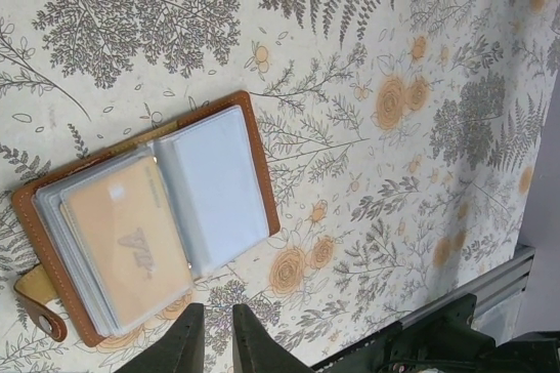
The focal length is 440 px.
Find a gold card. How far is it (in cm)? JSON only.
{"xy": [117, 212], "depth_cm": 23.5}
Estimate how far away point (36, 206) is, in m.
0.219
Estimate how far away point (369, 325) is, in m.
0.461
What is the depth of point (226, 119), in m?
0.267
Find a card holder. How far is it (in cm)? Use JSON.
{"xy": [219, 230], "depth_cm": 28.6}
